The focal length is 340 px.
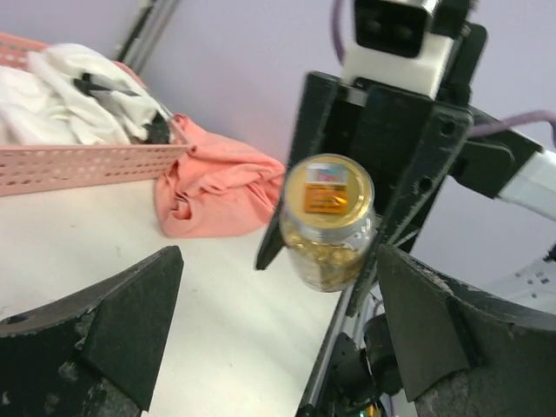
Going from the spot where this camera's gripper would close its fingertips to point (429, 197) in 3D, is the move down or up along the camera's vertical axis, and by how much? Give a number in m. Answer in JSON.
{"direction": "up", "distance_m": 0.025}

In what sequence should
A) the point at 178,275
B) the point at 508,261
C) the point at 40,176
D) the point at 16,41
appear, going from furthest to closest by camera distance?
the point at 508,261, the point at 16,41, the point at 40,176, the point at 178,275

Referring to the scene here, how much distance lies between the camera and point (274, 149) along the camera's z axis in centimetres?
77.7

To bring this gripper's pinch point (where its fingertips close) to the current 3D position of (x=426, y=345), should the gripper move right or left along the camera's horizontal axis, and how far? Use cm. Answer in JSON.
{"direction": "right", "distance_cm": 4.4}

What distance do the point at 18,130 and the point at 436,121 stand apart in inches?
16.33

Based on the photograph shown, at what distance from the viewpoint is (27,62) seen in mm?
451

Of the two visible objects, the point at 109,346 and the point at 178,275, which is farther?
the point at 178,275

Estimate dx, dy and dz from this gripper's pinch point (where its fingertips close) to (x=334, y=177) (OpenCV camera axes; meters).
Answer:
(0.025, -0.033, 0.003)

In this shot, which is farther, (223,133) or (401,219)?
(223,133)

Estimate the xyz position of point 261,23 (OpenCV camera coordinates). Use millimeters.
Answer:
(-45, -389, 708)

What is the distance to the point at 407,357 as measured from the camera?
0.372 ft

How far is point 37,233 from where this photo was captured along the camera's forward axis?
37.2 cm

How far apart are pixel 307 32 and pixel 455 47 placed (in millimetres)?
505

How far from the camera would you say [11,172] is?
352 millimetres

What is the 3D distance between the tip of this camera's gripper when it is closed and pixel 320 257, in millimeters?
26

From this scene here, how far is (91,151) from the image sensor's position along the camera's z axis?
1.340 ft

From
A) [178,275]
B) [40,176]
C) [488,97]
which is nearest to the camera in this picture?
[178,275]

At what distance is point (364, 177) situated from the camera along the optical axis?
0.151 metres

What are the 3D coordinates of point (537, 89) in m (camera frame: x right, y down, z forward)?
(0.445, -0.207, 0.587)

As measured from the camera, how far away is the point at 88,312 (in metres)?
0.079

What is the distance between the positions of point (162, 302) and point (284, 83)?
0.677 metres

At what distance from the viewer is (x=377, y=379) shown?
44.8cm

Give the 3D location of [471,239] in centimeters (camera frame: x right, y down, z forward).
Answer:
(38.8, 6.5, 69.4)

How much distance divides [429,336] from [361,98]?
15.3 centimetres

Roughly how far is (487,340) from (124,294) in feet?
0.295

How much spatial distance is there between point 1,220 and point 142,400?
359 millimetres

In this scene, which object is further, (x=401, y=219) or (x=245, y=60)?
(x=245, y=60)
